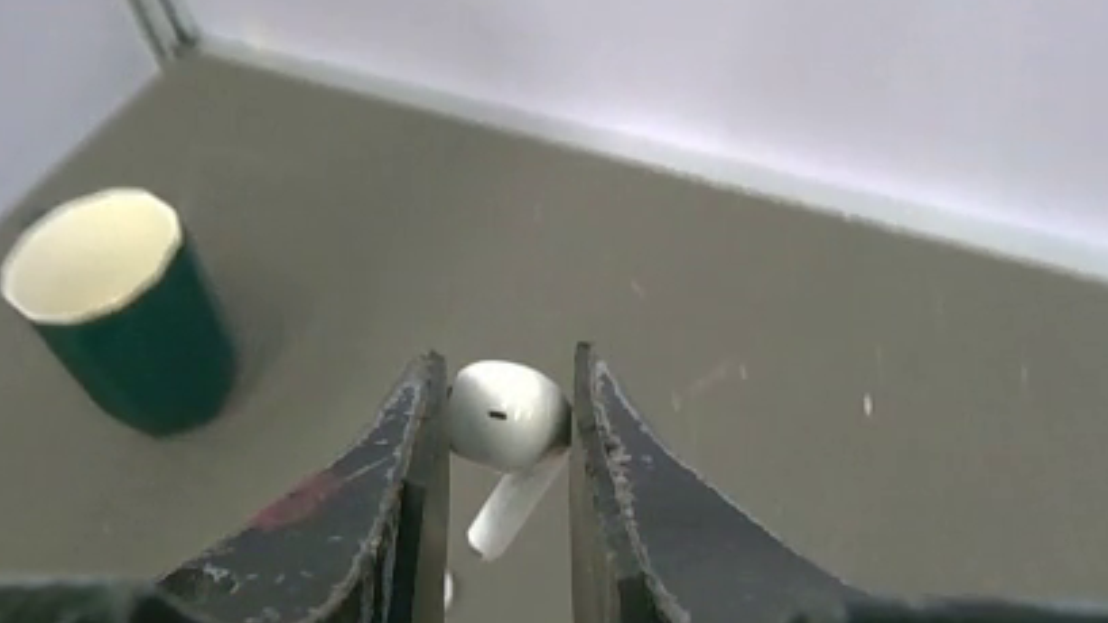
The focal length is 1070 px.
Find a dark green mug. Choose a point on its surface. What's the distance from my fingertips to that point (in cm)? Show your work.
Where the fingertips would meet: at (517, 380), depth ≈ 14.9 cm
Dark green mug: at (107, 280), depth ≈ 52.0 cm
Ahead = object depth − fingertip depth = 52.0 − 14.9 = 37.1 cm
Right of the fingertips ≈ -21.1 cm
Down from the fingertips ≈ 0.1 cm
Distance = √(ahead² + right² + down²) = √(37.1² + (-21.1)² + 0.1²) = 42.7 cm
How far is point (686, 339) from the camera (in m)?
0.556
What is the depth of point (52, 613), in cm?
3.4
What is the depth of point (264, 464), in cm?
53.9
